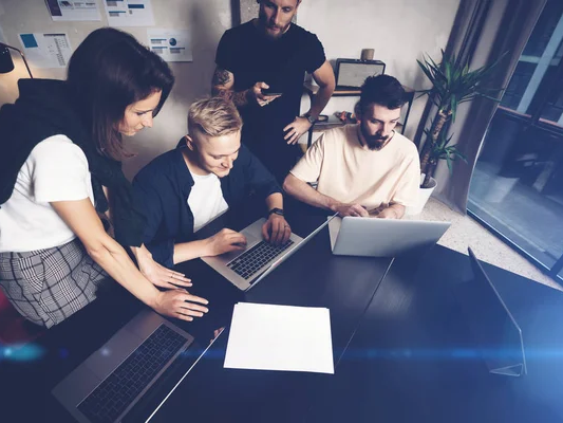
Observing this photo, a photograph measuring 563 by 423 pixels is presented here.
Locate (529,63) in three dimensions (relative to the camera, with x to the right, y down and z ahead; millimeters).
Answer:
(2372, -1409, 2951)

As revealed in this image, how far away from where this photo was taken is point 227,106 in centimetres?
133

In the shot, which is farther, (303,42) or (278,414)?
(303,42)

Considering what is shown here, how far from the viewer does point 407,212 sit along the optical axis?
6.55 ft

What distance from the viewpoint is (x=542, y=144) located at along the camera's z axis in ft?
10.6

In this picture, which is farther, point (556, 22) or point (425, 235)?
point (556, 22)

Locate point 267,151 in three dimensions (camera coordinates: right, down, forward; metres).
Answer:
(-0.10, -0.44, 2.25)

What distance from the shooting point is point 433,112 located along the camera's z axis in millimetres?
3348

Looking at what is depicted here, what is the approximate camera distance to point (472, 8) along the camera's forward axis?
2.74m

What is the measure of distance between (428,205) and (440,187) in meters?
0.33

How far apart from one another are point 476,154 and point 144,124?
298cm

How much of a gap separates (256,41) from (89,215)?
1.59m

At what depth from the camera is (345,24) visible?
2792 mm

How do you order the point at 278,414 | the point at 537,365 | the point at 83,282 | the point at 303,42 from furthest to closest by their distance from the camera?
the point at 303,42, the point at 83,282, the point at 537,365, the point at 278,414

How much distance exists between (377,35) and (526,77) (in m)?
1.53

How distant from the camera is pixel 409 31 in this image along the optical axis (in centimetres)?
299

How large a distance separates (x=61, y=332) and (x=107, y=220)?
596 mm

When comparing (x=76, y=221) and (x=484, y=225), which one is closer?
(x=76, y=221)

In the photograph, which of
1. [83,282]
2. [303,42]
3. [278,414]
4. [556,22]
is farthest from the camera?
[556,22]

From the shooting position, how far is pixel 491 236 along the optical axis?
2.88 m

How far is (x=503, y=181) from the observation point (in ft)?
11.6

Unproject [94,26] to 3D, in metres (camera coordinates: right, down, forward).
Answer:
(-1.46, -1.44, 2.36)

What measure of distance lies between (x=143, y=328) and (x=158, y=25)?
2481mm
